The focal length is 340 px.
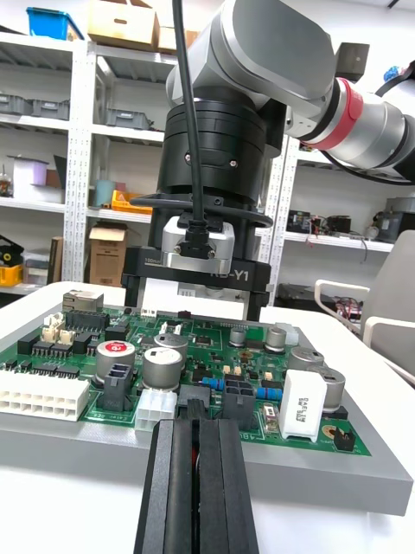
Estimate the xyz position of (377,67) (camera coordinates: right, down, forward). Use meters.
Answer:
(1.370, -1.655, 2.658)

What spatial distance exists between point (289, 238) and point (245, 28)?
91.60 inches

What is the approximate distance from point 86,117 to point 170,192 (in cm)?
234.9

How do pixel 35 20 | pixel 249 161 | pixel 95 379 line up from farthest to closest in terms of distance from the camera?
1. pixel 35 20
2. pixel 249 161
3. pixel 95 379

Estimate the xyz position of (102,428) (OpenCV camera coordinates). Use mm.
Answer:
(-41, 61, 134)

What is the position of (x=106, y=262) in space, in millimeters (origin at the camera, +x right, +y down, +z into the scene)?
(-714, -95, 2479)

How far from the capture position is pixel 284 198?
2.385 meters

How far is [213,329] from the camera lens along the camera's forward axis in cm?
26.6

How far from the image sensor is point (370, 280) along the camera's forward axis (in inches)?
117.57

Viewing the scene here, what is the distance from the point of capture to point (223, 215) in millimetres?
243

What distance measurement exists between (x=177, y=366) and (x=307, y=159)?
8.365ft

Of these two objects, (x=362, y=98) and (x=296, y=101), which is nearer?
(x=296, y=101)

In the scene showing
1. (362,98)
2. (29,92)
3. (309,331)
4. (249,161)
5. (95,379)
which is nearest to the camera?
(95,379)

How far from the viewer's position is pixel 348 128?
34.7 cm

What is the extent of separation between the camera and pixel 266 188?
7.901 ft

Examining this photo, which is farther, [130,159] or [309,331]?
[130,159]

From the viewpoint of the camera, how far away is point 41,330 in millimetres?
210

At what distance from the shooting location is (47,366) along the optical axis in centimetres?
17.3

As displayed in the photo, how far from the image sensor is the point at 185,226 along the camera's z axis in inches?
7.84

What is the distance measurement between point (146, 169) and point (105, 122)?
1.498 ft

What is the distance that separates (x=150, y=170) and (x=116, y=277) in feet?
3.072

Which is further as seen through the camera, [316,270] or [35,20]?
[316,270]

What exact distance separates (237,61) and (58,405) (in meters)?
0.253
